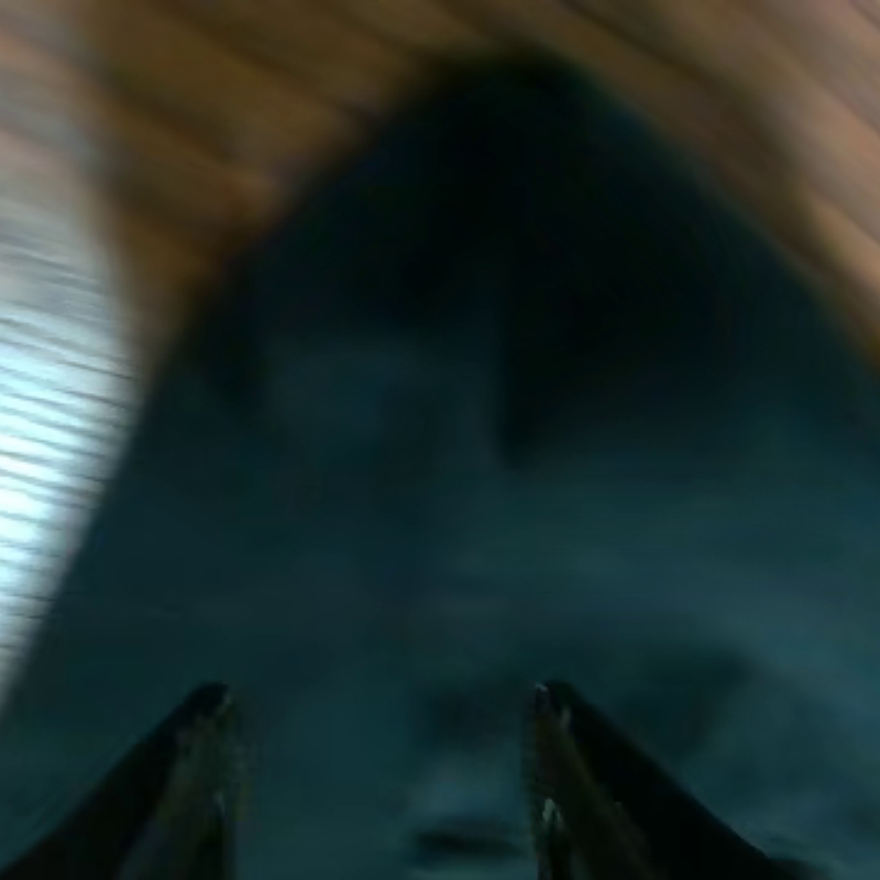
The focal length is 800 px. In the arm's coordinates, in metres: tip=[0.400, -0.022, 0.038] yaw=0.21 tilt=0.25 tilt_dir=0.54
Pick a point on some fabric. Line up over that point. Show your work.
Fabric: at (529, 453)
Where the gripper would land: (318, 540)
Error right in the picture ~ 0.036 m
Error up in the picture ~ 0.015 m
Picture right, in the arm's axes = (cos(yaw), sin(yaw)) = (cos(0.21), sin(0.21)) = (0.978, 0.208)
Picture up, in the arm's axes = (-sin(yaw), cos(yaw)) = (-0.208, 0.978)
Move = error right * picture right + error up * picture up = 0.036 * (0.978, 0.208) + 0.015 * (-0.208, 0.978) = (0.032, 0.022) m
Target = tip + move = (0.400, -0.022) + (0.032, 0.022) = (0.432, 0.000) m
Distance to move = sqrt(0.032**2 + 0.022**2) = 0.039 m
Lined up before moving (within 0.02 m)? 0.039 >= 0.02, so no
